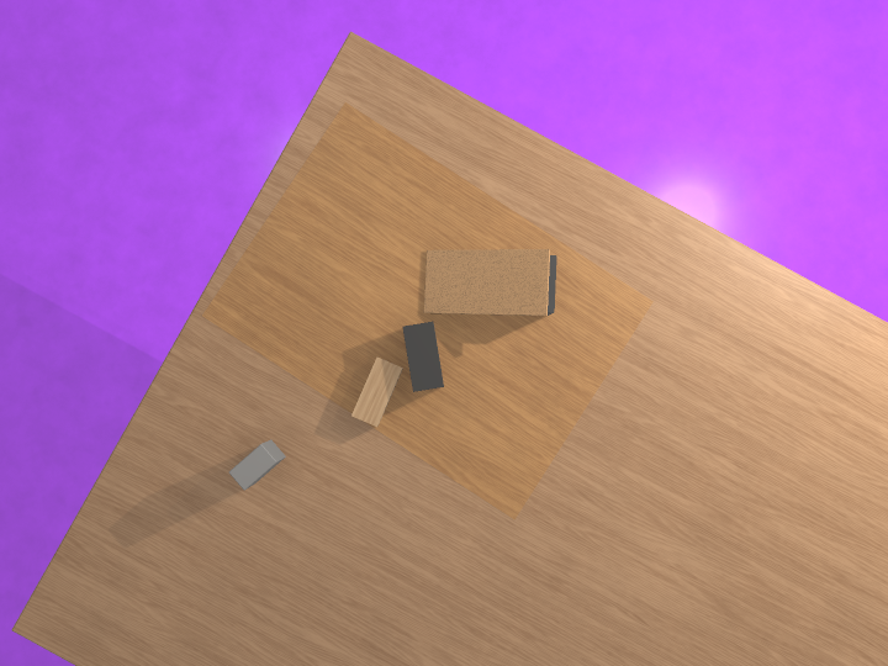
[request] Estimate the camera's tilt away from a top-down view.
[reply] 3 degrees
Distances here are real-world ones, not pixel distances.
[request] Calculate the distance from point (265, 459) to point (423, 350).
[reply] 20.1 cm
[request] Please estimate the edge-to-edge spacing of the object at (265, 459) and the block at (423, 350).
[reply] 15.9 cm
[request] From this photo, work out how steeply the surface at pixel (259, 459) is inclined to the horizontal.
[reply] 0 degrees
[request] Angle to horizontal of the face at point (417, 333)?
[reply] 0 degrees
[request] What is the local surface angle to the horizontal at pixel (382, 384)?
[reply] 0 degrees
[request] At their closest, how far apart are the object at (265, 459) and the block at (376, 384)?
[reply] 8.7 cm
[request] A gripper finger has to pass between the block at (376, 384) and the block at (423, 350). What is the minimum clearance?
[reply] 0.7 cm
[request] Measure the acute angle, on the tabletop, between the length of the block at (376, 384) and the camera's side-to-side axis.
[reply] 67 degrees
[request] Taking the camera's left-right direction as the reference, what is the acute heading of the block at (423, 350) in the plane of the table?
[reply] 81 degrees
